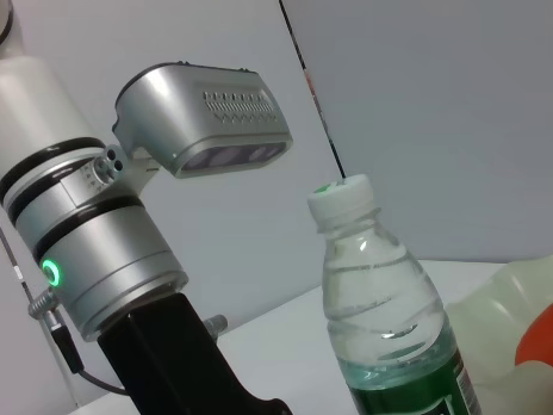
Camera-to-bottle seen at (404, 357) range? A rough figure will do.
About 33cm.
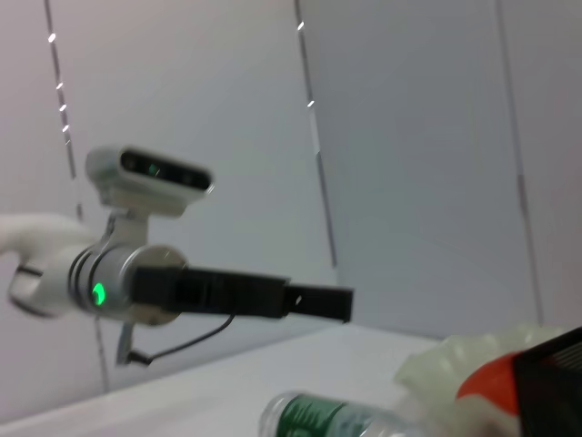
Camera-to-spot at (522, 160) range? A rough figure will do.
About 63cm.
